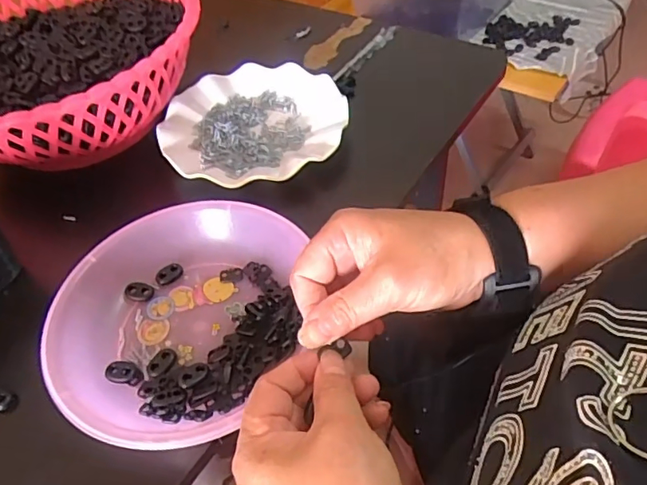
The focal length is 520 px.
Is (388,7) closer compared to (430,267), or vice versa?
(430,267)

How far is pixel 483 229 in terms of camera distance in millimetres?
287

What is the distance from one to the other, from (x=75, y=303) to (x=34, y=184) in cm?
18.7

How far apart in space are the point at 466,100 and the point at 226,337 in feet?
1.174

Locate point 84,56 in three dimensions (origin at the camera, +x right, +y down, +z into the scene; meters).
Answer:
(-0.227, -0.177, 0.489)

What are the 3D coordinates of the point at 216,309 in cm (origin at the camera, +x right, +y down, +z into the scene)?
(-8.1, 5.1, 39.3)

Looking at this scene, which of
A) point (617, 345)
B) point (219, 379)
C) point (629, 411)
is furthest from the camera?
point (219, 379)

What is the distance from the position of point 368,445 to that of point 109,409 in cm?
18.9

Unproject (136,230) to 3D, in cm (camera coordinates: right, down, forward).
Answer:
(-14.8, -0.9, 40.9)

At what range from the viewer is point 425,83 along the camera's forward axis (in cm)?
55.3

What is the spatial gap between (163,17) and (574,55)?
2.493 feet

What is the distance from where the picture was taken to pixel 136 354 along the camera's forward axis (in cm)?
36.9

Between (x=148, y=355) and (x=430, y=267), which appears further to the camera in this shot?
(x=148, y=355)

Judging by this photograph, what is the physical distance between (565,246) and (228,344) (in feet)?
0.756

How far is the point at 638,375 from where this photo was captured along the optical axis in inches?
7.34

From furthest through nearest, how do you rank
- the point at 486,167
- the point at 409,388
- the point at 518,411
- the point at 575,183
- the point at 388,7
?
the point at 486,167, the point at 388,7, the point at 409,388, the point at 575,183, the point at 518,411

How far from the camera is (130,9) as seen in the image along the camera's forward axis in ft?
1.762

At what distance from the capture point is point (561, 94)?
931mm

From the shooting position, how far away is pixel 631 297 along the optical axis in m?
0.212

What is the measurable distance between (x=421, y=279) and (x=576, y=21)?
3.256 ft

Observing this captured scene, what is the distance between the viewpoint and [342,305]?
0.275 m

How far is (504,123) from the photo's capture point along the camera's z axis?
1.435 meters
